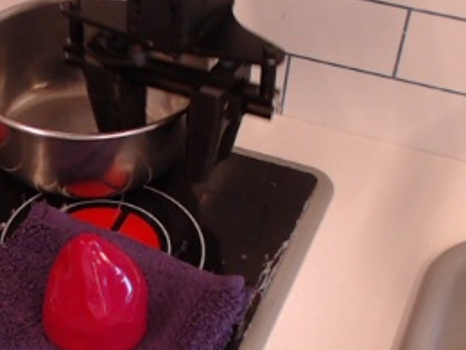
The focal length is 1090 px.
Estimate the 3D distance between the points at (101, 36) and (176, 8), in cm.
4.9
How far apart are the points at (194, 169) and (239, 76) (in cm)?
4.7
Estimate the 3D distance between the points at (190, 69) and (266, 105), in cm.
3.9
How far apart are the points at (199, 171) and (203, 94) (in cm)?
4.0
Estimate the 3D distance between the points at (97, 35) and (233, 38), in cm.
6.4
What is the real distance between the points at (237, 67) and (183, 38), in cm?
2.6
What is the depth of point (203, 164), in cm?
47.5
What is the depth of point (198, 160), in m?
0.476
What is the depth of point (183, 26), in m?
0.445
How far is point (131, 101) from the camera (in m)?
0.502
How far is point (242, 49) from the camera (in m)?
0.444
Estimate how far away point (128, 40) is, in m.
0.489
